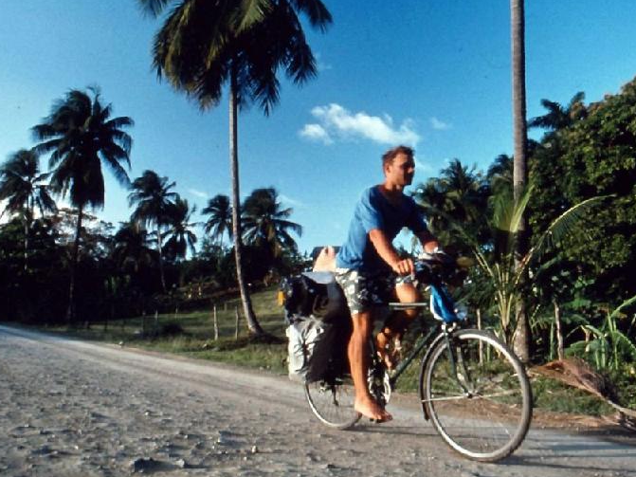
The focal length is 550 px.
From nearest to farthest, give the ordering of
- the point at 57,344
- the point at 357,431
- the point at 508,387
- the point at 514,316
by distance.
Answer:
the point at 508,387 < the point at 357,431 < the point at 514,316 < the point at 57,344

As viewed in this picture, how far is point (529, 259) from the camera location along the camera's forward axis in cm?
813

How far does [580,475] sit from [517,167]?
6.87m

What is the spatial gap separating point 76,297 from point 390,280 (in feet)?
137

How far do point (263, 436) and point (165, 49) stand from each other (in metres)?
15.7

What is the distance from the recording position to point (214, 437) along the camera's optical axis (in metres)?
3.22

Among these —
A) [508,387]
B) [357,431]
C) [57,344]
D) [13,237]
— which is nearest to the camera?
[508,387]

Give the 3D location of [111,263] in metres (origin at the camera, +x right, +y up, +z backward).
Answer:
(-19.10, -2.28, -51.19)

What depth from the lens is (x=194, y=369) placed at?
26.6 ft

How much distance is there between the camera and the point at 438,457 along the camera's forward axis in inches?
117

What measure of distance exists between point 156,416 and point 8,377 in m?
2.55

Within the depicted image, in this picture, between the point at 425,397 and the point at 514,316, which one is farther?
the point at 514,316

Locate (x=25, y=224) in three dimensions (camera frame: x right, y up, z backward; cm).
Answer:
(-2326, 113, -4410)

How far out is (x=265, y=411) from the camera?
4.30 metres

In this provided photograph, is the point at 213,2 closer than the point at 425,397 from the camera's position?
No

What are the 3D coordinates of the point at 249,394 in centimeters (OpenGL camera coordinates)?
(-66, -150, -533)

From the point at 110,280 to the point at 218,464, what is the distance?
46721 millimetres

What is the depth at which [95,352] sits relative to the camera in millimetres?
10731

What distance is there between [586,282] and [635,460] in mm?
8209

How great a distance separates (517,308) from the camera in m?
8.51

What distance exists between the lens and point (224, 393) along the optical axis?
530cm

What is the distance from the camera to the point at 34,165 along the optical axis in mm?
42275

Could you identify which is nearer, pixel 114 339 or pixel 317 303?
pixel 317 303
